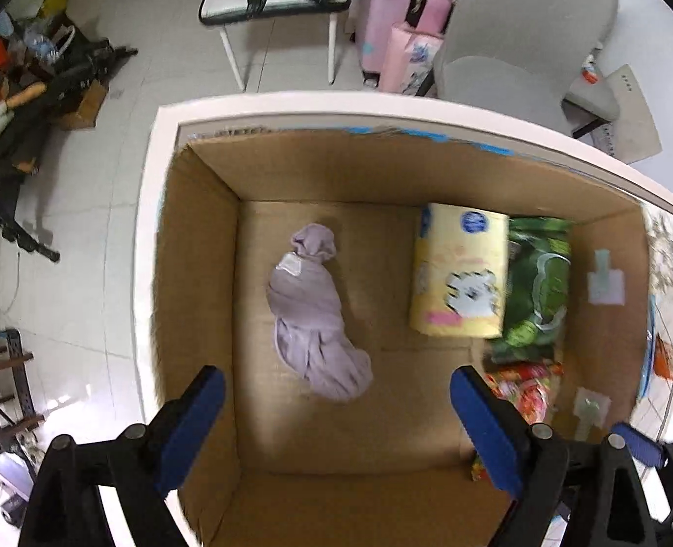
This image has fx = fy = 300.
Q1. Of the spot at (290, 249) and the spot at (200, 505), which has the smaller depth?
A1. The spot at (200, 505).

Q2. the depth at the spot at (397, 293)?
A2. 0.237 m.

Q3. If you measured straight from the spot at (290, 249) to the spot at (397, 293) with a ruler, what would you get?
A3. 0.092 m.

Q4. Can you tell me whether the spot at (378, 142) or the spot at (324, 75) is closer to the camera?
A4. The spot at (378, 142).

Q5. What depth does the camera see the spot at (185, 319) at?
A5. 0.152 m.

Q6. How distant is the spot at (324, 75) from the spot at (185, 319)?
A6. 1.135 m.

